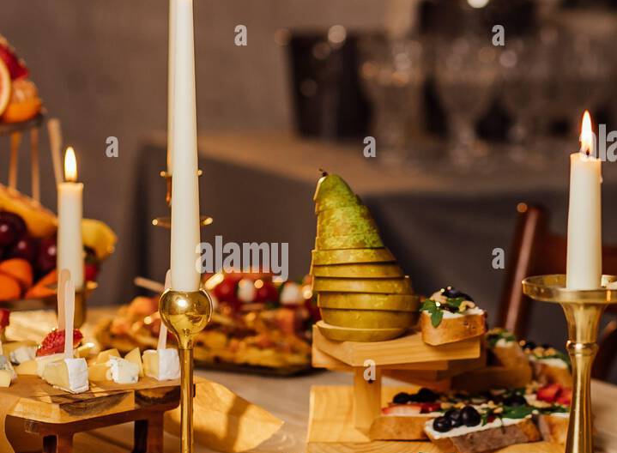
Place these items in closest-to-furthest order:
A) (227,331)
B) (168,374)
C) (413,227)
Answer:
(168,374) → (227,331) → (413,227)

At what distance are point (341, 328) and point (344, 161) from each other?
225 centimetres

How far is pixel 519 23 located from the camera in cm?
400

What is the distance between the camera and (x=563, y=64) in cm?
365

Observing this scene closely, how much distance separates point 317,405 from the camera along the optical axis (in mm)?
1606

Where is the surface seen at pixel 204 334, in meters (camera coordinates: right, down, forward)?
(-0.14, 0.15, 1.96)

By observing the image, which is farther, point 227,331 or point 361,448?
point 227,331

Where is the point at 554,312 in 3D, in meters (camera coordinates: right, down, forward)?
(0.56, 0.20, 3.30)

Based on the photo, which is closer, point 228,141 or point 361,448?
point 361,448

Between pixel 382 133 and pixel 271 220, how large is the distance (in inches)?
17.6

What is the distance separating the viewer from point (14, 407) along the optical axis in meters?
1.39

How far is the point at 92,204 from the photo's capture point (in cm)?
569

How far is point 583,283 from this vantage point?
1.04 meters

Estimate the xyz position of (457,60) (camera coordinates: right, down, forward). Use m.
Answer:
(0.36, -0.40, 3.50)

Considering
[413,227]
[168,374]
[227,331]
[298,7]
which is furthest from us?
[298,7]

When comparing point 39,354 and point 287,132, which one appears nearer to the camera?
point 39,354

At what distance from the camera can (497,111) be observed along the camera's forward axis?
391 cm

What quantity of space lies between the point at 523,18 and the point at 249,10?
1.51m

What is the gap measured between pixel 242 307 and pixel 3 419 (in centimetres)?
64

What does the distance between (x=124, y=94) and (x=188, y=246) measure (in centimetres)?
433

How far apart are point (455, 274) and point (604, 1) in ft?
4.92

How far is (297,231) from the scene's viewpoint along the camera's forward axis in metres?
3.45

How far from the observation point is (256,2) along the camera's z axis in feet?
17.3
